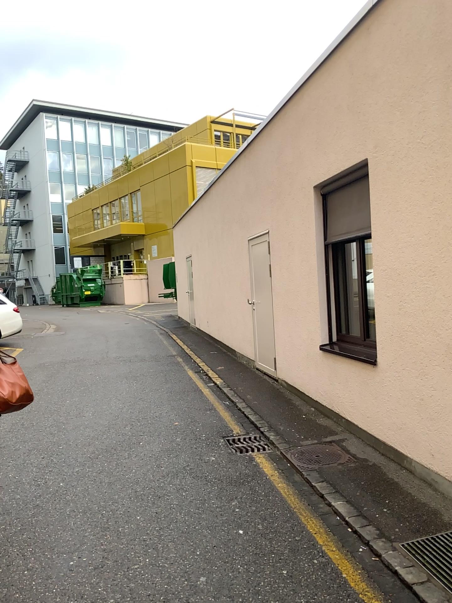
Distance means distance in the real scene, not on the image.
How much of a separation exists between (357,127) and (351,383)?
7.62ft

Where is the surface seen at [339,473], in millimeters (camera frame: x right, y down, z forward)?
(890, 1393, 3906)

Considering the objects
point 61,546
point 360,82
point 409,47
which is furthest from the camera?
point 360,82

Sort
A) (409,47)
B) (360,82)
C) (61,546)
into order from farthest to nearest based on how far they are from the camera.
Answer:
(360,82) → (409,47) → (61,546)

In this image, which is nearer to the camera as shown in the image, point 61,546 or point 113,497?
point 61,546

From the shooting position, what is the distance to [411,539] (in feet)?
9.61

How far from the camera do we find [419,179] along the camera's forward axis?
3.46m

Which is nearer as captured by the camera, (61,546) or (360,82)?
(61,546)

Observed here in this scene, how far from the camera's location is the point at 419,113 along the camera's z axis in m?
3.40

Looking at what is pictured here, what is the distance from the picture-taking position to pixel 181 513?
3.38 meters

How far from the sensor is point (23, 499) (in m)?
3.63

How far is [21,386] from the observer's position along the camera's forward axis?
329 cm

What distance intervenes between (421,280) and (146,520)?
2483 mm

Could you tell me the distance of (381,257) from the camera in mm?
4035

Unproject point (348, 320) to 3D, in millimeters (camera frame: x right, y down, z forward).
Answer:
(1204, 248, 4883)

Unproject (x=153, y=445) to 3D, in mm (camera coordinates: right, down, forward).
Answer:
(-688, 1435, 4781)

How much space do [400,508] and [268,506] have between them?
872 millimetres

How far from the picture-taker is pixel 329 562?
2.79m

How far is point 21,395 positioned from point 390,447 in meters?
2.91

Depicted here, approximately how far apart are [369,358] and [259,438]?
139 centimetres

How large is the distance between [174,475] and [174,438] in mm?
958

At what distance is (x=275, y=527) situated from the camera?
317cm
